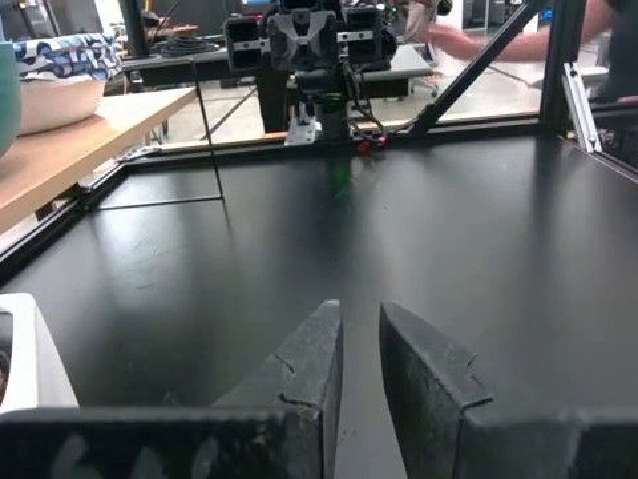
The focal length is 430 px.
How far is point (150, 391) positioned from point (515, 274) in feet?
1.018

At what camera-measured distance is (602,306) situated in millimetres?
329

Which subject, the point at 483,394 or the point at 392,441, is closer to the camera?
the point at 483,394

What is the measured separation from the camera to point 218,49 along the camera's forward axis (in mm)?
1106

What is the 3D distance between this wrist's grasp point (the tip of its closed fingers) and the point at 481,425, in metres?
0.058

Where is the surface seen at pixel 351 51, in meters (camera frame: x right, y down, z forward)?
(0.040, -0.232, 0.532)

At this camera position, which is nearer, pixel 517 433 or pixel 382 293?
pixel 517 433

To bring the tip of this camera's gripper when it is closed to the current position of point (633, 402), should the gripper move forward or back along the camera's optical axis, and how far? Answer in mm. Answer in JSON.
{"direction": "forward", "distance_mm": 147}

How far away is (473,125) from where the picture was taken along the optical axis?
717mm

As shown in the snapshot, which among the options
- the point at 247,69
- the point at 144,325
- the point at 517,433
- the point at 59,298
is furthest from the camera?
the point at 247,69

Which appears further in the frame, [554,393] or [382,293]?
[382,293]

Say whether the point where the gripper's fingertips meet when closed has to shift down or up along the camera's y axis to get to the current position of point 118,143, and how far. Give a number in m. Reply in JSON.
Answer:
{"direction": "up", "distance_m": 0.097}

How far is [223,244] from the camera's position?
479mm

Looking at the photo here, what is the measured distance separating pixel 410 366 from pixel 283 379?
26mm

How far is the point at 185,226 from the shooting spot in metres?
0.527

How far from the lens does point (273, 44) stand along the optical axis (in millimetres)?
505

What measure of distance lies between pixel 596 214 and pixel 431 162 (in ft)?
0.779

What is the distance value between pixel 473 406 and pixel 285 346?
0.034m

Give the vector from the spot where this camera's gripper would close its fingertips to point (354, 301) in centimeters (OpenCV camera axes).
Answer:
(1.9, 3.3, 25.9)

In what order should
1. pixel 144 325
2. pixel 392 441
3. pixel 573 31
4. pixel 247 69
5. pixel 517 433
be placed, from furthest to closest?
pixel 573 31
pixel 247 69
pixel 144 325
pixel 392 441
pixel 517 433

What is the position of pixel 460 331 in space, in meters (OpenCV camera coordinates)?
(0.107, 0.070, 0.323)

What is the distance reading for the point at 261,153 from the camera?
28.74 inches

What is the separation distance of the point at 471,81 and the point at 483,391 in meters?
0.697

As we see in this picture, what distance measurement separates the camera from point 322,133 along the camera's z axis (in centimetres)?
72.4

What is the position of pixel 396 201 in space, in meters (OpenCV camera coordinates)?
(0.095, -0.046, 0.527)

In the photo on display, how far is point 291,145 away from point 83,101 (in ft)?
1.257

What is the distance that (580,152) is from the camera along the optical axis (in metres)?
0.604
